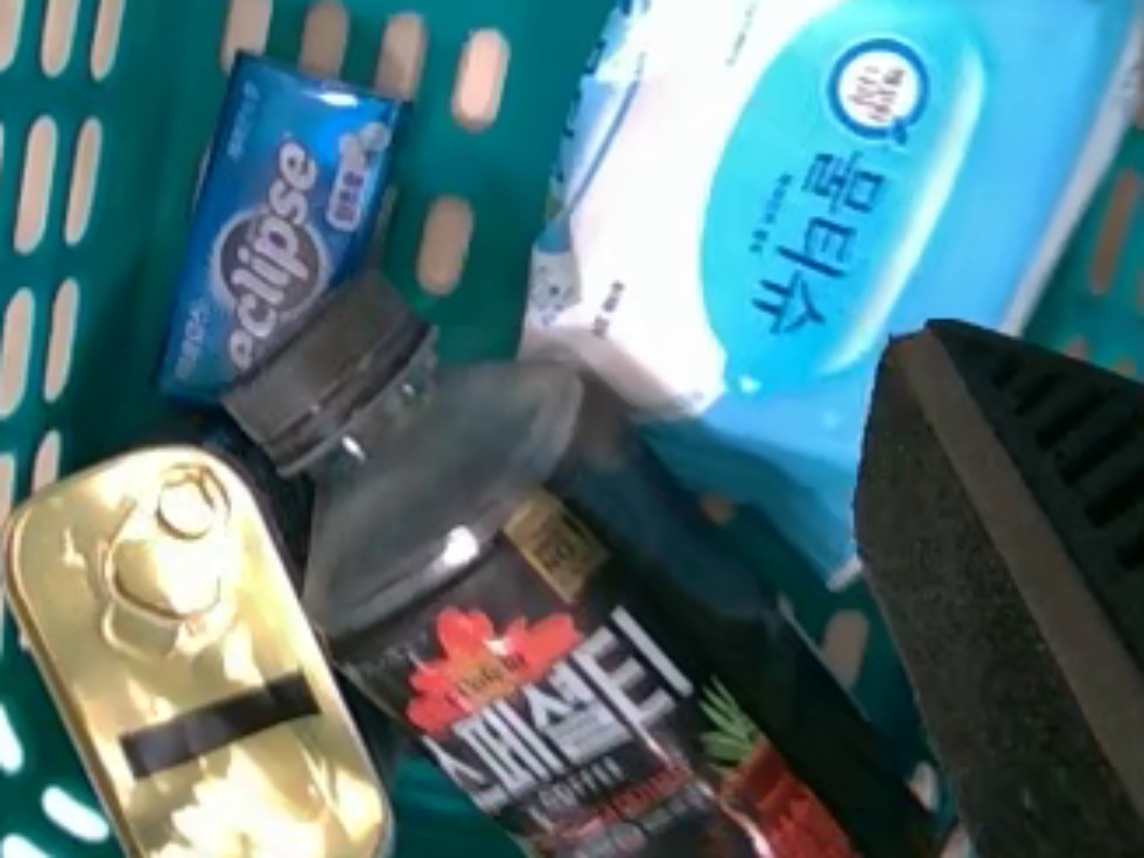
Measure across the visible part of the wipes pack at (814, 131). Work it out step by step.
Real size ~ 9.5 cm
Edges: (609, 29), (1057, 253)
Size in the image = sqrt((1057 - 609)**2 + (253 - 29)**2) = 501 px
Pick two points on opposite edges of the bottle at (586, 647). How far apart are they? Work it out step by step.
Real size ~ 6.7 cm
Edges: (438, 764), (719, 544)
Size in the image = sqrt((719 - 438)**2 + (764 - 544)**2) = 357 px
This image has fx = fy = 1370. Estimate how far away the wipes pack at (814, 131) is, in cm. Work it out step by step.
Distance from the camera = focal length * real size / size in the image = 1370 * 9.5 / 501 = 26.0 cm
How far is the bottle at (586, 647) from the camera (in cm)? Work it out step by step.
Distance from the camera = focal length * real size / size in the image = 1370 * 6.7 / 357 = 25.7 cm
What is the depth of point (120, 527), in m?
0.27
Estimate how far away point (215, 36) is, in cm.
30.2
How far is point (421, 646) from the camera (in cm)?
24.3
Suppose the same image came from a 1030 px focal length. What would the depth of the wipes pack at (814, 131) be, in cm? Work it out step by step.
Distance from the camera = focal length * real size / size in the image = 1030 * 9.5 / 501 = 19.5 cm
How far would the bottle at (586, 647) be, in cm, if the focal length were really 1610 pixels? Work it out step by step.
Distance from the camera = focal length * real size / size in the image = 1610 * 6.7 / 357 = 30.2 cm
